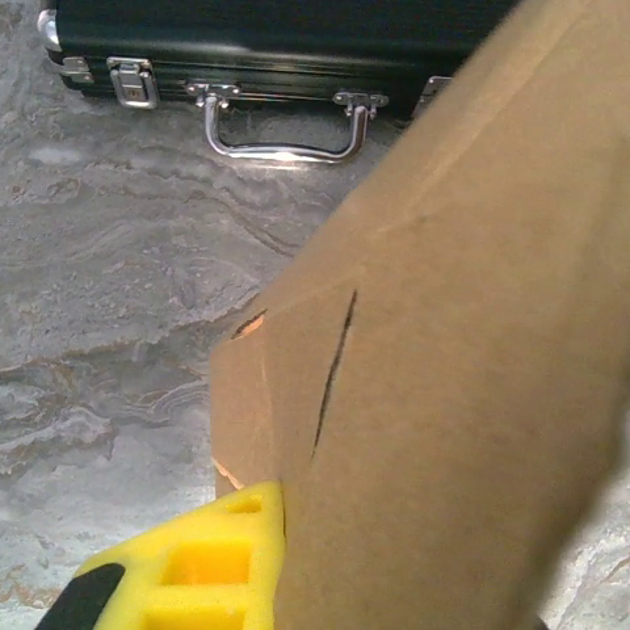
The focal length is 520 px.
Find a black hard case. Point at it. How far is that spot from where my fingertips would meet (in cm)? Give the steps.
Where the fingertips would meet: pixel (286, 509), depth ≈ 9.3 cm
Black hard case: pixel (280, 49), depth ≈ 29.9 cm
Forward = object depth − fingertip depth = 29.9 − 9.3 = 20.6 cm
Right of the fingertips ≈ -0.1 cm
Down from the fingertips ≈ -19.1 cm
Distance = √(forward² + right² + down²) = √(20.6² + (-0.1)² + (-19.1)²) = 28.1 cm
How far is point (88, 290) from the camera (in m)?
0.32
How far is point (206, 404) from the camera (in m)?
0.30
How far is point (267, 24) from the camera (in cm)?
29.9
